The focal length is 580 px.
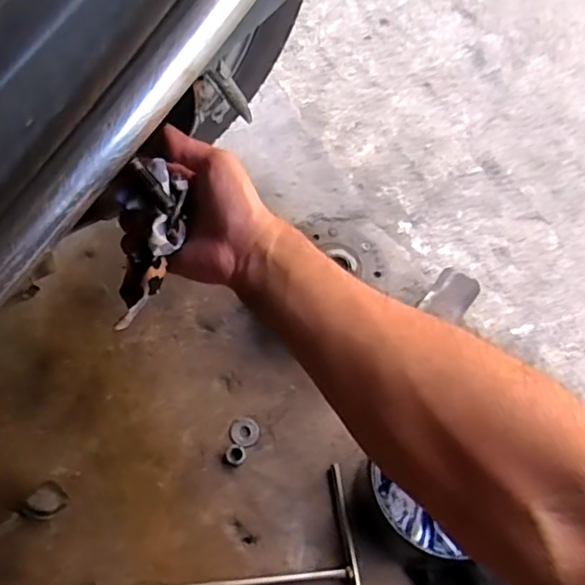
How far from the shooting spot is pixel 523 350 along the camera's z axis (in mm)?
699

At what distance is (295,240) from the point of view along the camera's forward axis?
39.2 centimetres

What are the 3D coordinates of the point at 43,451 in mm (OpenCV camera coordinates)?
(-253, 162, 563)

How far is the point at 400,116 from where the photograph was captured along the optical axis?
2.709 ft

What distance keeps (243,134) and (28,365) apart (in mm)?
391

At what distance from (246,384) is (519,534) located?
14.82 inches

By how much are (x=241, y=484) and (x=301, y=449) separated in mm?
69

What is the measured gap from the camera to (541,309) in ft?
2.374

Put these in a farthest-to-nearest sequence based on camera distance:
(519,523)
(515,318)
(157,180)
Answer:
(515,318) > (157,180) > (519,523)

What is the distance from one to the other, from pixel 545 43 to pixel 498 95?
0.581 ft

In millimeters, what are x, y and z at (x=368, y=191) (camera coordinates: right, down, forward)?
(94, -128, 747)

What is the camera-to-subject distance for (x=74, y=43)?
0.527 ft

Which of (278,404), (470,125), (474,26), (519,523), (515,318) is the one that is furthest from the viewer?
(474,26)

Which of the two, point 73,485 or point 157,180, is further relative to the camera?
point 73,485

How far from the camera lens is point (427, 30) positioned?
3.071 feet

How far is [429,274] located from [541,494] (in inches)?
17.92

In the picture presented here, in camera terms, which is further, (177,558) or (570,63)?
(570,63)

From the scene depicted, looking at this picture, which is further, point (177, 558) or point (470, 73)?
point (470, 73)

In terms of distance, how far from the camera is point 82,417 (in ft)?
1.896

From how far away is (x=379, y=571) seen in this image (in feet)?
1.814

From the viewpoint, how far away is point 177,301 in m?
0.637

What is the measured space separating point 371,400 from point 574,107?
77.9 centimetres

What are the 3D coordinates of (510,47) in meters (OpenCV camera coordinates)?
(0.339, -0.385, 0.954)
